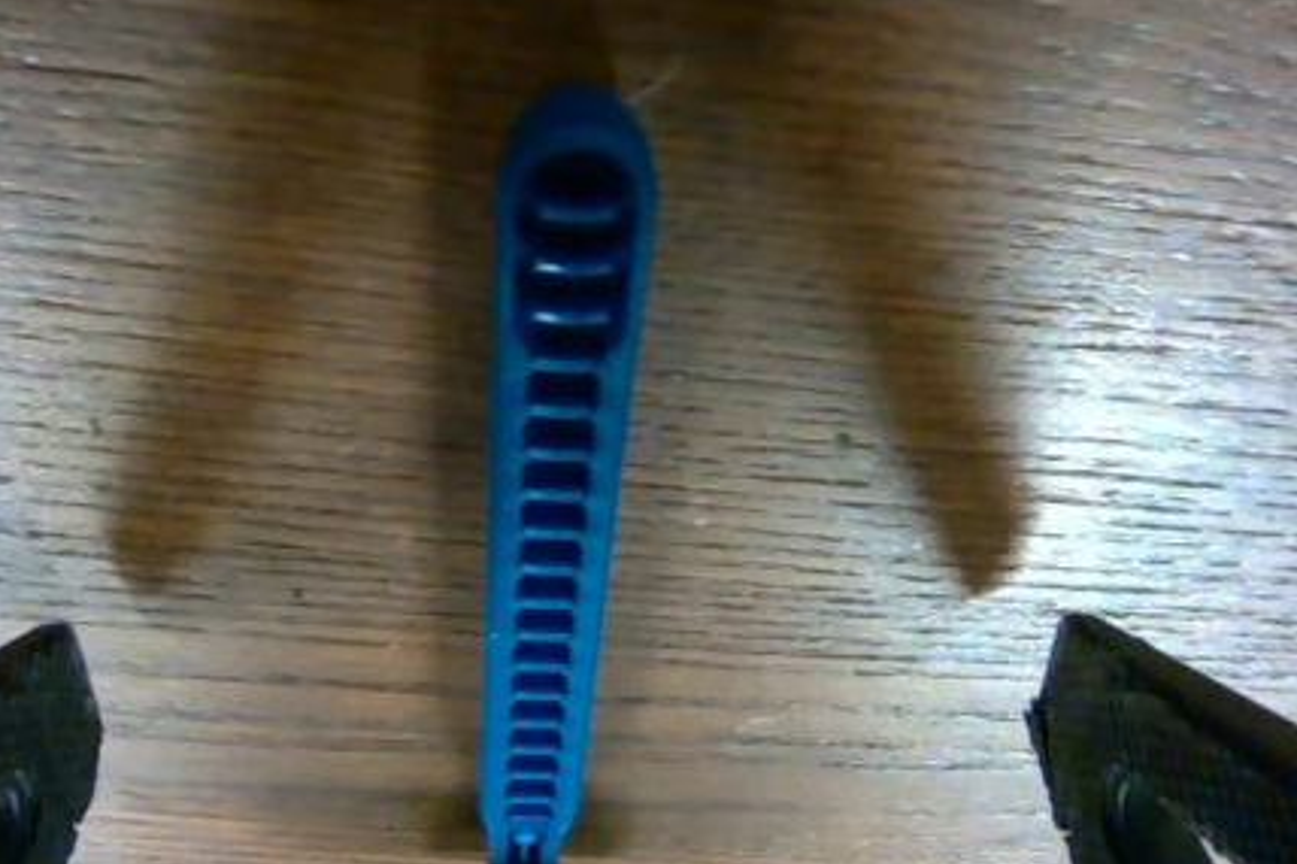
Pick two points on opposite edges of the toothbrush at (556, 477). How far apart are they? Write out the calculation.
Physical size ≈ 1.0 cm
Edges: (492, 475), (619, 479)
Apparent size = √((619 - 492)² + (479 - 475)²) = 127 px
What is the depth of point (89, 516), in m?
0.094
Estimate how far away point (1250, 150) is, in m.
0.075
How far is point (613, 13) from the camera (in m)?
0.068
